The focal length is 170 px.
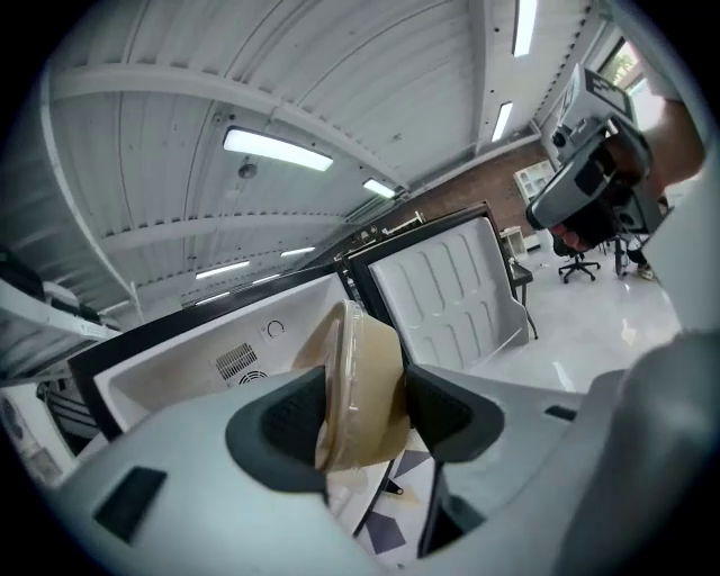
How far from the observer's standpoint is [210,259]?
2985 millimetres

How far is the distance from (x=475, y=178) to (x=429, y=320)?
16.263ft

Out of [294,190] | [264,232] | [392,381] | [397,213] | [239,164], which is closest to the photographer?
[392,381]

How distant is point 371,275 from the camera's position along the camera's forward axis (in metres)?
0.330

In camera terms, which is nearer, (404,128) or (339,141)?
(339,141)

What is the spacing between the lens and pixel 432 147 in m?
2.655

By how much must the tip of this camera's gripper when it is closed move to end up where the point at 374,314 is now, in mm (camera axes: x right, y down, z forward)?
(16, 5, 226)

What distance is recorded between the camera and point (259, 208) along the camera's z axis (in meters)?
2.480

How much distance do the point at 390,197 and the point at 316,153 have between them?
2.619m

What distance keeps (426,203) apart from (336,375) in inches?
191.56

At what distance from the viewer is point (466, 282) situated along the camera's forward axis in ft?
1.221

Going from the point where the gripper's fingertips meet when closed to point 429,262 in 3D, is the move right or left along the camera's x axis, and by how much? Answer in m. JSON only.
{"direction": "right", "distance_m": 0.139}

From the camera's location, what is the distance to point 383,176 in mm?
3215

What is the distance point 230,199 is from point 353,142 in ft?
6.180

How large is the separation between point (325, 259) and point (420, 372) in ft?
17.263

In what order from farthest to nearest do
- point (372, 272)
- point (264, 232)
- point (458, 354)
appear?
1. point (264, 232)
2. point (458, 354)
3. point (372, 272)

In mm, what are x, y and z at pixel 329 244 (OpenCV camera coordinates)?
(-970, -1192, 4873)

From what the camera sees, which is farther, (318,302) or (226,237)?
(226,237)

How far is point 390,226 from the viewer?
4545mm

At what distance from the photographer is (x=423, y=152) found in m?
2.744

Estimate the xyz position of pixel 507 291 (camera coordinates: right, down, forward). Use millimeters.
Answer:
(391, 18, 374)

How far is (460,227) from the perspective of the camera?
0.362 m

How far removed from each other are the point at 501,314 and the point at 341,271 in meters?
0.441

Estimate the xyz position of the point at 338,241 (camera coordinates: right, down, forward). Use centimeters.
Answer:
(-69.4, -127.1, 480.4)

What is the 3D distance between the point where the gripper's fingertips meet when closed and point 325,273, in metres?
0.244

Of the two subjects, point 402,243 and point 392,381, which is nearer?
point 392,381

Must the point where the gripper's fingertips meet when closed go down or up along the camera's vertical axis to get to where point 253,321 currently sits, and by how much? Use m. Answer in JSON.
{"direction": "down", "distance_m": 0.034}
